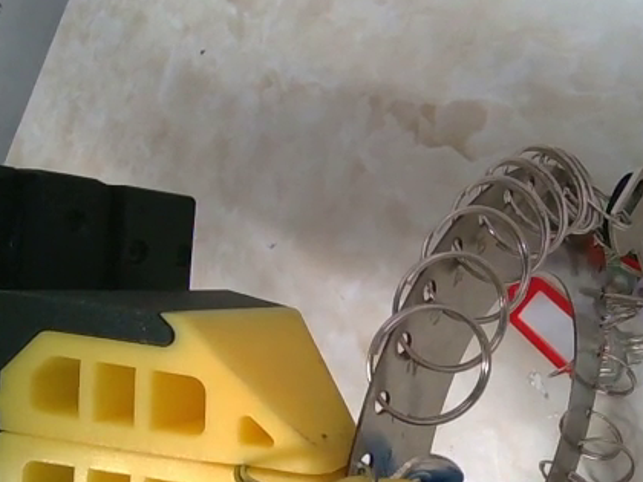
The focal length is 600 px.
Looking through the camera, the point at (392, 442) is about 4.4 inches away.
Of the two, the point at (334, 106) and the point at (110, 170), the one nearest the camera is the point at (334, 106).
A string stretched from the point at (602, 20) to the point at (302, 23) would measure 7.5 inches.
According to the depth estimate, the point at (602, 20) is 9.8 inches from the camera.
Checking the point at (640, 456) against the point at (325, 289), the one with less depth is the point at (640, 456).
